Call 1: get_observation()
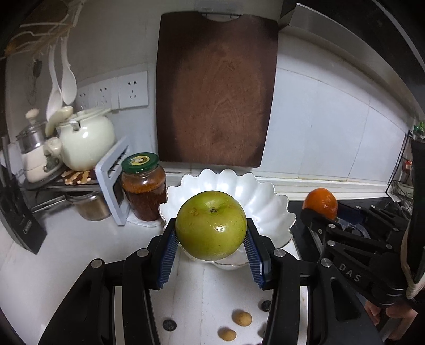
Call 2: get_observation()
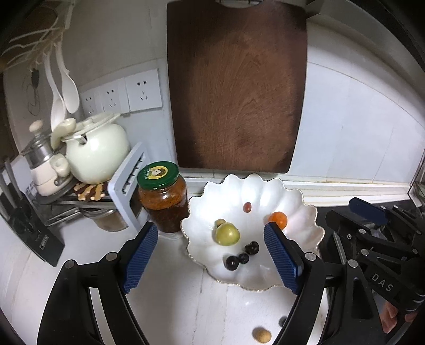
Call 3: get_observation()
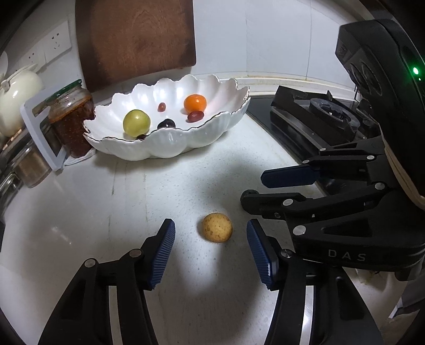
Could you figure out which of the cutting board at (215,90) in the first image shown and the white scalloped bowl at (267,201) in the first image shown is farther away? the white scalloped bowl
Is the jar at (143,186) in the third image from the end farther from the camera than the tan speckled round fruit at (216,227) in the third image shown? yes
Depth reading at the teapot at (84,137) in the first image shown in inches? 10.0 in
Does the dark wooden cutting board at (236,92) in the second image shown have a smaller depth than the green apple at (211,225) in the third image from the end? no
